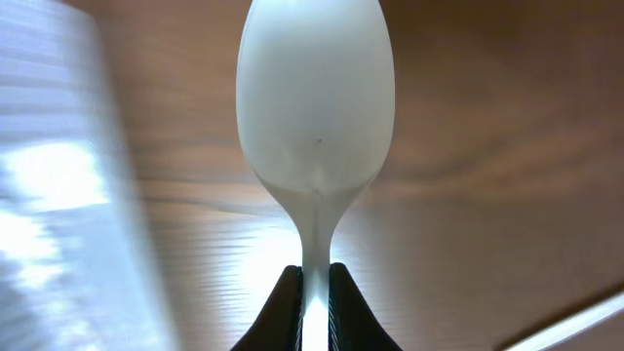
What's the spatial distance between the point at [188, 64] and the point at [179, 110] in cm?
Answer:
3 cm
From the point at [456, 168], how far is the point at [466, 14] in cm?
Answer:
9 cm
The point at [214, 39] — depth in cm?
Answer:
19 cm
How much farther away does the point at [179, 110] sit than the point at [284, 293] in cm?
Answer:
13 cm
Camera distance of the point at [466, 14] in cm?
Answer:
18 cm
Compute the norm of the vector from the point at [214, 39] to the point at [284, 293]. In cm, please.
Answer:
17 cm
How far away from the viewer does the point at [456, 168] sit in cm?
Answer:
20 cm
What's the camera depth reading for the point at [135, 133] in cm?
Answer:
21 cm
